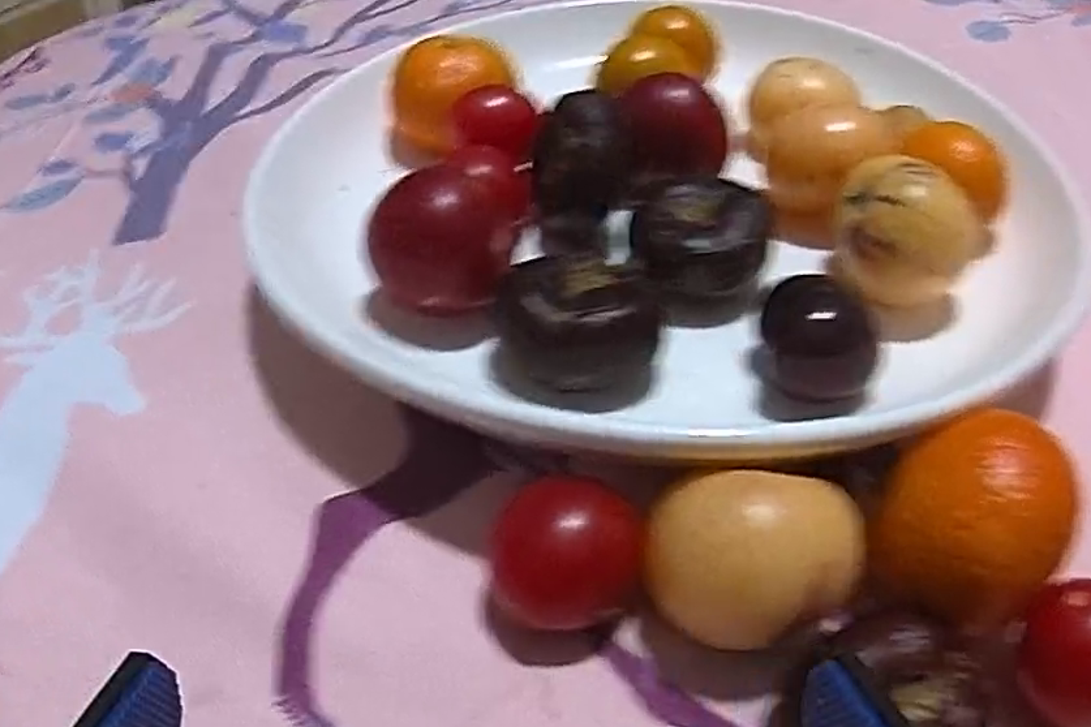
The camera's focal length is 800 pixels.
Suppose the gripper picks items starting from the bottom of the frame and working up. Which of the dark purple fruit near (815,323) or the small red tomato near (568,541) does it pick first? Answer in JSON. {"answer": "the small red tomato"}
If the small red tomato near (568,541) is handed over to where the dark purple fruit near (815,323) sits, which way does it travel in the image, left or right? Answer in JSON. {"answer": "right"}
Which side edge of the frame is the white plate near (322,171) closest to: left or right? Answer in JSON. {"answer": "left"}
